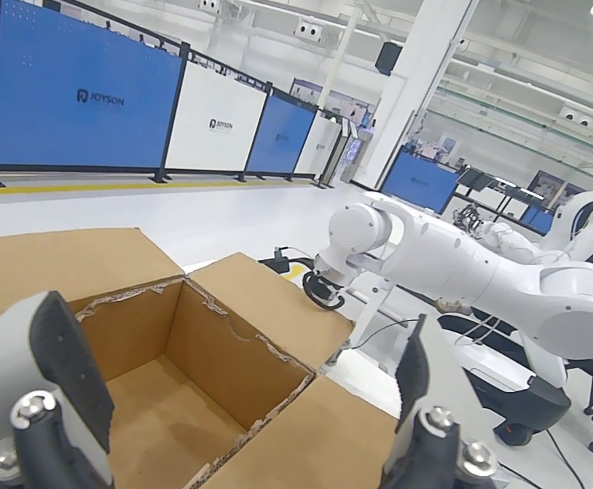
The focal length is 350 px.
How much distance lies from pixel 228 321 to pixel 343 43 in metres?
8.264

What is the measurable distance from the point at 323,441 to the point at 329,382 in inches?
3.72

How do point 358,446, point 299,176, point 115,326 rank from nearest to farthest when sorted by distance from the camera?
point 358,446 → point 115,326 → point 299,176

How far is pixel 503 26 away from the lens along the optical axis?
309.52 inches

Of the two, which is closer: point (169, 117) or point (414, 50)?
point (169, 117)

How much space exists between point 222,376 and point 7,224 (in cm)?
196.1

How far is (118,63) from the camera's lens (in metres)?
2.539

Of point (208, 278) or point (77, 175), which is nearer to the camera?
point (208, 278)

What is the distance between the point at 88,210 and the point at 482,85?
9.179 m

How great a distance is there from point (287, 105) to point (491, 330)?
3.676 metres

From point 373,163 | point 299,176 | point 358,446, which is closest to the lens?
point 358,446

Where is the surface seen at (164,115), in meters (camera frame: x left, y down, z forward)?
(1.164, -1.145, 3.114)

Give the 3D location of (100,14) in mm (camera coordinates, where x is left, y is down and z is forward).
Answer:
(1301, -1548, 2324)

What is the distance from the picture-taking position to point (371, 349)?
6.618 ft

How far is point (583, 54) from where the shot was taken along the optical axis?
24.355 feet

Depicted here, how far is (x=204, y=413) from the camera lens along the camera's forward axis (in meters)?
0.473

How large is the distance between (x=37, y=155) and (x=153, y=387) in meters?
2.542

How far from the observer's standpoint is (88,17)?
275.5 cm

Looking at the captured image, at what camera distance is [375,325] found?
2318 millimetres

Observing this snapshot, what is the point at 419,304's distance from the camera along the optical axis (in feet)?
9.827

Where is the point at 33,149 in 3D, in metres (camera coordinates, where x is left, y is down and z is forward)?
(1.798, -0.676, 2.236)

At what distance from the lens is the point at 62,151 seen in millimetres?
2425

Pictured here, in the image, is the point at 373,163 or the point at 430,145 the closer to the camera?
the point at 373,163
